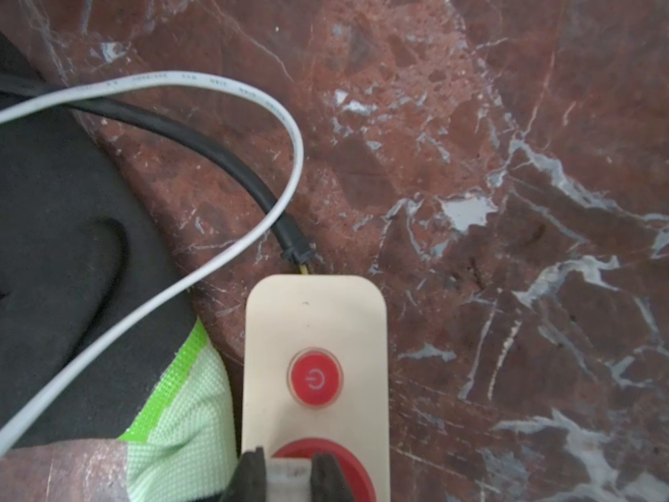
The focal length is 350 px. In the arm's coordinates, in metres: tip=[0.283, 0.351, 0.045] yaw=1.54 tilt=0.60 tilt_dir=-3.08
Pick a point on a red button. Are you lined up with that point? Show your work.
Red button: at (315, 377)
Going straight down, the gripper lands at: (287, 466)
Error right in the image ~ 0.007 m
Error up in the image ~ 0.020 m
Image right, in the arm's axes = (cos(yaw), sin(yaw)) = (cos(1.54), sin(1.54)) = (0.031, 1.000)
Image up, in the arm's axes = (-sin(yaw), cos(yaw)) = (-1.000, 0.031)
Move = error right * image right + error up * image up = 0.007 * (0.031, 1.000) + 0.020 * (-1.000, 0.031) = (-0.020, 0.008) m
Goal = tip + move = (0.283, 0.351) + (-0.020, 0.008) = (0.263, 0.359) m
Distance to move = sqrt((-0.020)**2 + 0.008**2) = 0.022 m
Lined up (within 0.02 m)? 0.022 >= 0.02, so no
